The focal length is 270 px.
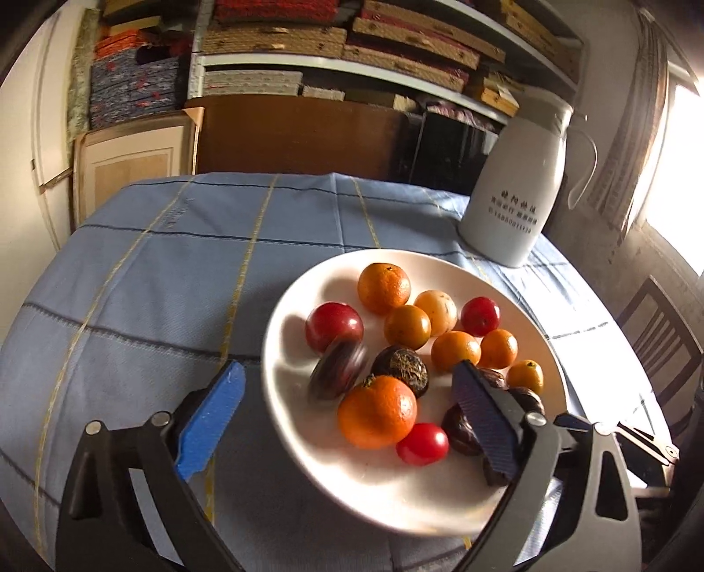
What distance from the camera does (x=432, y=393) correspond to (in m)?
0.189

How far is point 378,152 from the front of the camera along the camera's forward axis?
101.6 centimetres

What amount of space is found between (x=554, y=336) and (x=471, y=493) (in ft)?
0.840

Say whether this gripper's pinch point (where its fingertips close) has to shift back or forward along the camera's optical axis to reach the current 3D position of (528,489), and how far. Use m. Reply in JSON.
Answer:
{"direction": "back", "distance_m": 0.093}

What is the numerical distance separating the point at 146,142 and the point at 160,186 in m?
0.665

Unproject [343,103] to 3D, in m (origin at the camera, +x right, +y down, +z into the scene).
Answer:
(-0.018, -0.724, 0.871)

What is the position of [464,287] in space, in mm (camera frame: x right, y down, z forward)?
(125, -3, 274)

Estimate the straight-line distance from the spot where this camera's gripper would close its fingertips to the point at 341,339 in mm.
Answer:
29

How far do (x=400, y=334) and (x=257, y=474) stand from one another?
139mm

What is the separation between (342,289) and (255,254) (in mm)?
112

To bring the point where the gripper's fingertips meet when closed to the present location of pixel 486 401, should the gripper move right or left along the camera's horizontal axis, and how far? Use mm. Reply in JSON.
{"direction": "right", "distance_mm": 48}

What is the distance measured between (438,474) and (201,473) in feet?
0.488

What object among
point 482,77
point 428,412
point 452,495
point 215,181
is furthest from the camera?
point 482,77

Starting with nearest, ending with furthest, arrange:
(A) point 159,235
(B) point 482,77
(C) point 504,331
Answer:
(C) point 504,331
(A) point 159,235
(B) point 482,77

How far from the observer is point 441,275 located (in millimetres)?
278

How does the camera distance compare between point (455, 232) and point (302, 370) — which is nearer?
point (302, 370)

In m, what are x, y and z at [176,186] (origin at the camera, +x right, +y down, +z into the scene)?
(-0.304, -0.183, 0.385)

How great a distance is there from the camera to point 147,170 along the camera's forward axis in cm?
76.2

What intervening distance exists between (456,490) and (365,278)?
17.9 cm

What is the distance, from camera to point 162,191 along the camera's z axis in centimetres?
36.7

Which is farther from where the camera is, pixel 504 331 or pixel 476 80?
pixel 476 80

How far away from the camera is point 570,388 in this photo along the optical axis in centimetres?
21.5

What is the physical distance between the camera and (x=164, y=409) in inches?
5.60

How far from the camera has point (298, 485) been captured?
130 millimetres

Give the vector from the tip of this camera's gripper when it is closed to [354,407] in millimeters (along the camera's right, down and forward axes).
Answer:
(4, 27, 2)

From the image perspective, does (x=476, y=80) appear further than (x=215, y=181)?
Yes

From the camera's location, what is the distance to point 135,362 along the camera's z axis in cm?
15.9
